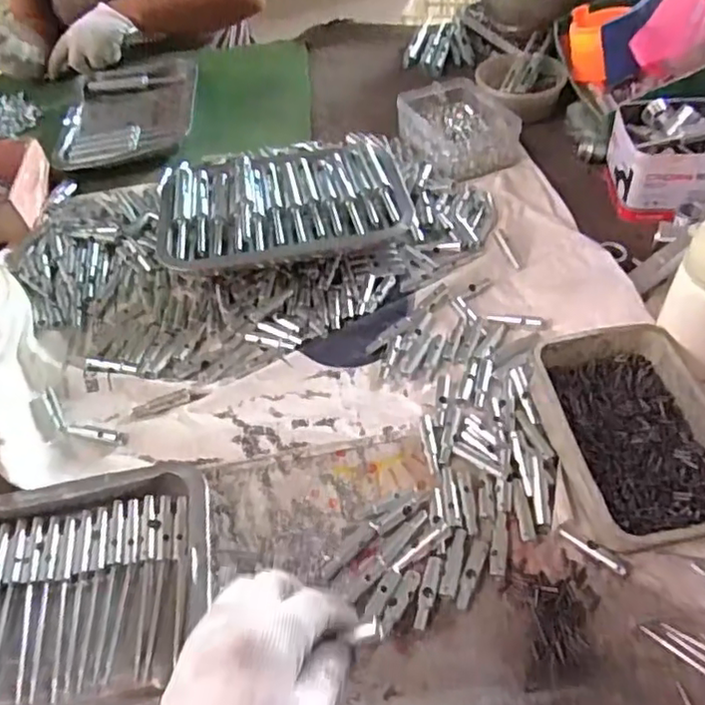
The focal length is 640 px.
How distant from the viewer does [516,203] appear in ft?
2.346

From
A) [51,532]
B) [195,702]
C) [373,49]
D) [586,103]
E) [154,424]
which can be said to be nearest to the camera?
[195,702]

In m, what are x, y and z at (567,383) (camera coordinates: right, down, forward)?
(0.178, 0.026, 0.526)

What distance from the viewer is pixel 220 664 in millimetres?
289

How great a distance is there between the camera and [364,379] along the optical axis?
0.571m

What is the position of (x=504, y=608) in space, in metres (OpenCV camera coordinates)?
(0.103, 0.174, 0.431)

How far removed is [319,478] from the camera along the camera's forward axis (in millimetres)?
512

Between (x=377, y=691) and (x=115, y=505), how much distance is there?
9.49 inches

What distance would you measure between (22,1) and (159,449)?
111.4 centimetres

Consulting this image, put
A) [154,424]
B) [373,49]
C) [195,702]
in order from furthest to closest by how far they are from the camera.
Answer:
[373,49] > [154,424] > [195,702]

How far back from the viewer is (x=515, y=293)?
0.625 m

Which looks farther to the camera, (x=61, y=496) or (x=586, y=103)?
(x=586, y=103)

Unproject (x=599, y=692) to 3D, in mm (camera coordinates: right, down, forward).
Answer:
(153, 211, 393)

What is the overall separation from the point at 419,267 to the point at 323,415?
0.201 metres

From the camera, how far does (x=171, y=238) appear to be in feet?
2.100

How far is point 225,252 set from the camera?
0.650m

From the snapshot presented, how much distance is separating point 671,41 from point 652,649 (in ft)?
2.104

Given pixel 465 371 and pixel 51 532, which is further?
pixel 465 371

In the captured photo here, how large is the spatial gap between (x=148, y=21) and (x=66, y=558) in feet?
2.980

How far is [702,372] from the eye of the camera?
1.734 feet

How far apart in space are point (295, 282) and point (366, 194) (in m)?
0.123

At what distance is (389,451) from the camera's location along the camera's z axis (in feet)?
1.715

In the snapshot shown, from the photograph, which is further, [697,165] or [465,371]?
[697,165]
